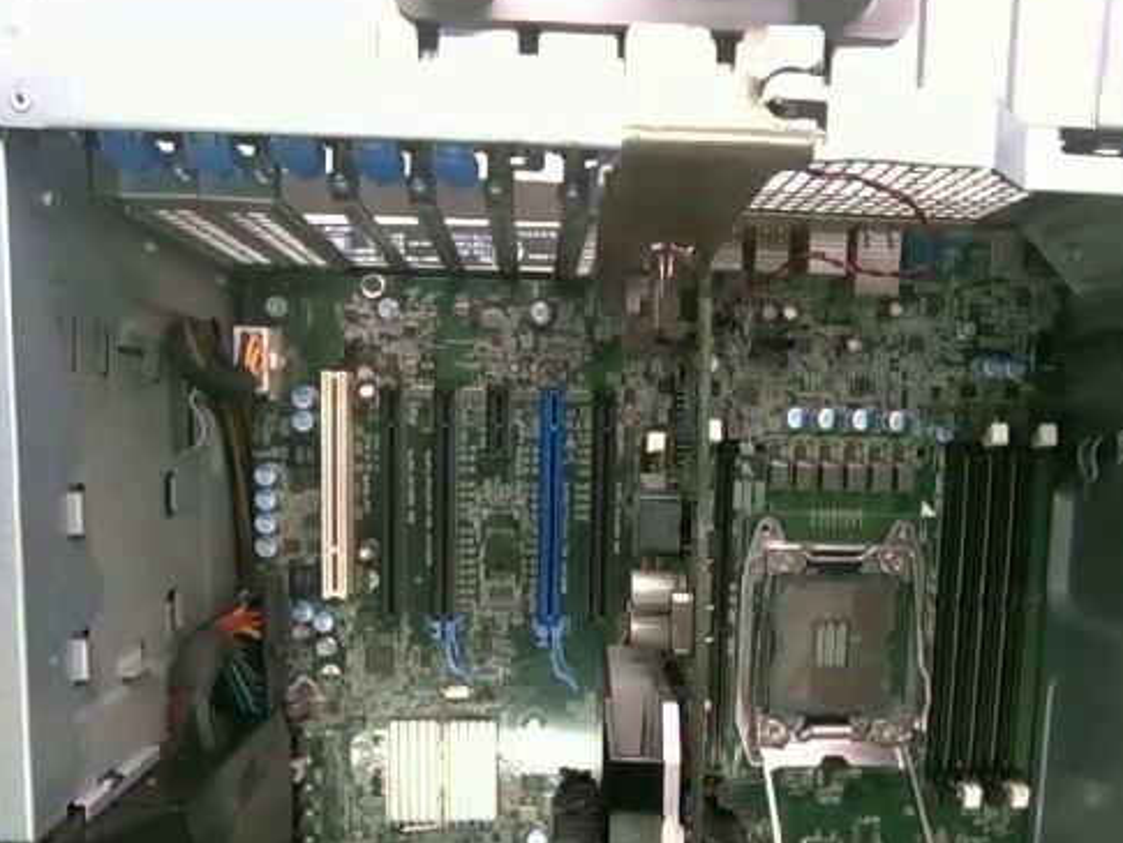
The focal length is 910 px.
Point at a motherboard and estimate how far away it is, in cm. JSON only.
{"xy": [477, 502], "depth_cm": 35.7}
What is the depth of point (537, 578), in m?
0.360
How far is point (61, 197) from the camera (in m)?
0.220
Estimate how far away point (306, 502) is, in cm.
35.1
